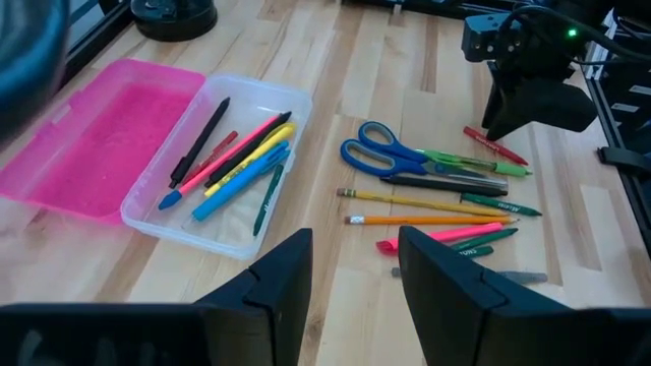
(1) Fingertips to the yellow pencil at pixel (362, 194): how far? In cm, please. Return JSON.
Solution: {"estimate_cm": 25.3}
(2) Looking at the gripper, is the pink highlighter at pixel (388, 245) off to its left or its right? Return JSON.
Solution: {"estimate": "right"}
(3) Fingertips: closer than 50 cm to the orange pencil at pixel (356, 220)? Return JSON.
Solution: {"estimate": true}
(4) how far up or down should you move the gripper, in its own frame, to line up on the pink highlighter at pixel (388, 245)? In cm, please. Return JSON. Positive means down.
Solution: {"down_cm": 11.2}
